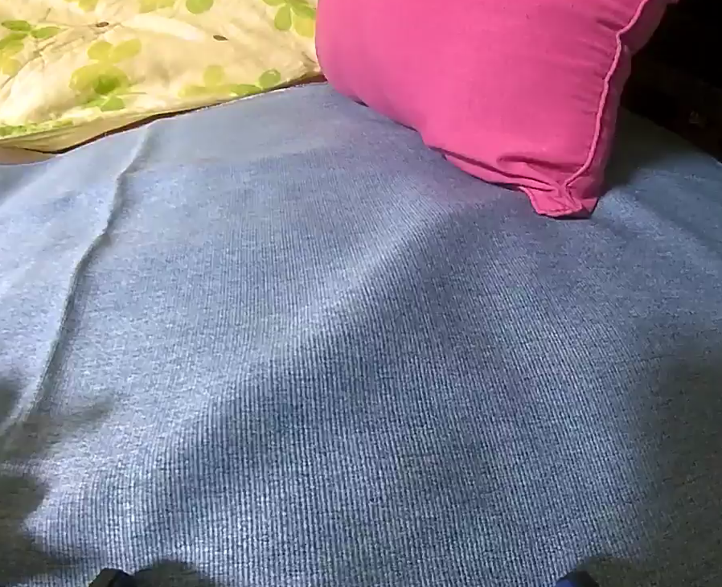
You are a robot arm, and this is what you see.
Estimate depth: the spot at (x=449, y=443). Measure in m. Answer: About 0.119 metres.
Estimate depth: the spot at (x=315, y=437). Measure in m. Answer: About 0.121 metres.
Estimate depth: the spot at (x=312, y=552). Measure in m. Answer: About 0.096 metres.
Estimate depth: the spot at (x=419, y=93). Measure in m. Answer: About 0.263 metres.
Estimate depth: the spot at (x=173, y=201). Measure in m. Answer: About 0.260 metres.
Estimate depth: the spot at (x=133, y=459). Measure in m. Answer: About 0.116 metres.
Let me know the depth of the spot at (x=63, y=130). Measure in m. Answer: About 0.502 metres.
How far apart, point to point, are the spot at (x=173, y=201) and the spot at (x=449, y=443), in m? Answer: About 0.209 metres.
